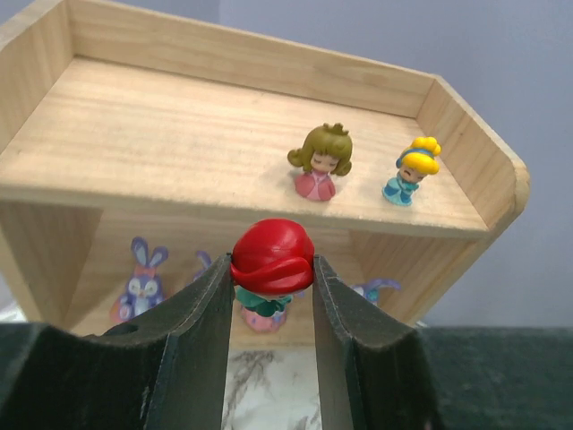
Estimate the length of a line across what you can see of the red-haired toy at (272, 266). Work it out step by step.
Physical size: about 3.1 cm
Opposite edges: (243, 235), (296, 292)
Size in the image = sqrt((296 - 243)^2 + (292 - 235)^2) = 78 px
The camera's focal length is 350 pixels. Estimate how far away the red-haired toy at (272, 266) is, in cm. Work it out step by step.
Distance from the camera = focal length * physical size / size in the image = 350 * 3.1 / 78 = 13.9 cm
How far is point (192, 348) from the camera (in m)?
0.078
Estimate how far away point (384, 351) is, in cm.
4.3
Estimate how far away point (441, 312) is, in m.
0.753
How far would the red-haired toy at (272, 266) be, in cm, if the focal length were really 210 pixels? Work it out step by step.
Distance from the camera = focal length * physical size / size in the image = 210 * 3.1 / 78 = 8.3 cm
